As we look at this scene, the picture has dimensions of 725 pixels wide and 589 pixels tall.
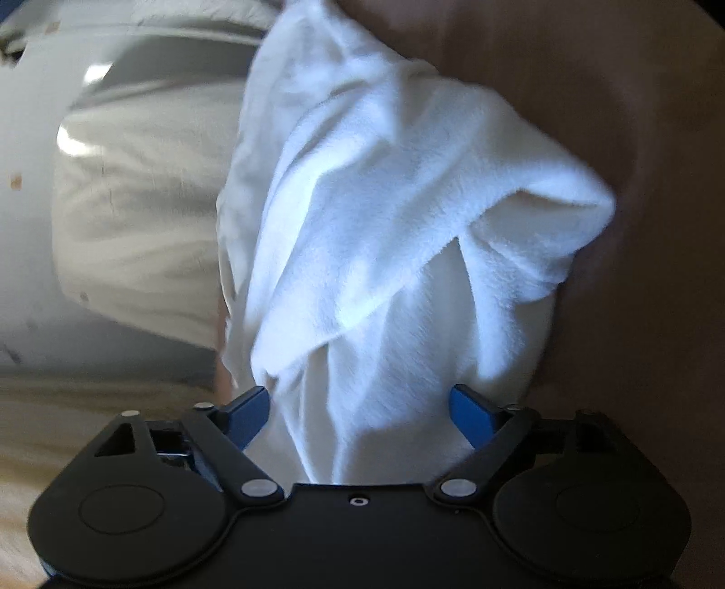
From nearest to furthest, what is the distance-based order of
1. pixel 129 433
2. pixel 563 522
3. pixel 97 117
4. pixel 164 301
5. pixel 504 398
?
pixel 563 522 < pixel 129 433 < pixel 504 398 < pixel 97 117 < pixel 164 301

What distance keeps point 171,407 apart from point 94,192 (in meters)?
0.838

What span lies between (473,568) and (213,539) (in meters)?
0.039

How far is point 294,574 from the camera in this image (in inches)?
1.42

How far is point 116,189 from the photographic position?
2.273 feet

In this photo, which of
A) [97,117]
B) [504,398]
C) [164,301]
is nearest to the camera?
[504,398]

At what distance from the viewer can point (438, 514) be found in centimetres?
5.0

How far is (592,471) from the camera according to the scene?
53mm

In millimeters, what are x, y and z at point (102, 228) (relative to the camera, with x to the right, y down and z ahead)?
(-691, -240, 721)

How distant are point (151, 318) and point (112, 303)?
0.142 metres

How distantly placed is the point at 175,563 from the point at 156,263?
957mm

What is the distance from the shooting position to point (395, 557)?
0.041 m

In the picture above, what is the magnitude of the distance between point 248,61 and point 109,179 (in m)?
0.533

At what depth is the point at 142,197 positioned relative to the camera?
727mm

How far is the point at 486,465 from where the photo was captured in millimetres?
63

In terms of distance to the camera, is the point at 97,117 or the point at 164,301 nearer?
the point at 97,117

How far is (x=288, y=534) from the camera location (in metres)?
0.045

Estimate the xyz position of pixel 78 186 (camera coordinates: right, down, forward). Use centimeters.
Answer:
(-76.5, -35.8, 65.6)

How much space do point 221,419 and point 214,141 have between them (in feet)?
2.745

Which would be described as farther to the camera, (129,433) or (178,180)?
(178,180)

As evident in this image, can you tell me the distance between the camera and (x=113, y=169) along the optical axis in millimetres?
668

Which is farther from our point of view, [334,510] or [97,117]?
[97,117]

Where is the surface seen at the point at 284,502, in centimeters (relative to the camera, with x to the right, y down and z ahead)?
(-1.3, 3.4, 5.4)
